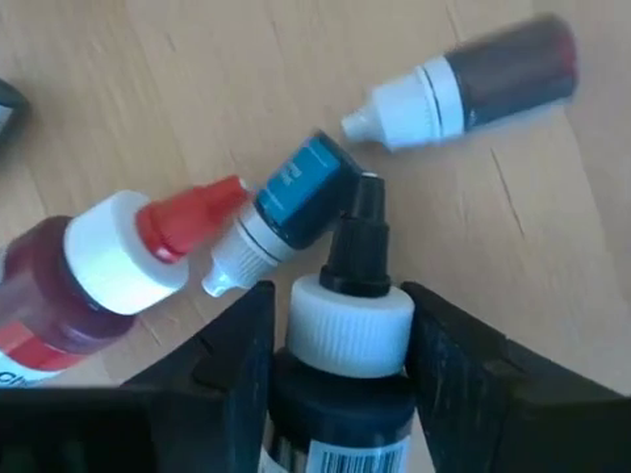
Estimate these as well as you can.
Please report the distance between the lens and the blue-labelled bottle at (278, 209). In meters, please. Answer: Maybe 0.086 meters.
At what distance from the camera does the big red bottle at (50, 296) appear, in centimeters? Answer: 8.1 centimeters or so.
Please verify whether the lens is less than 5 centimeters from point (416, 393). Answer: No
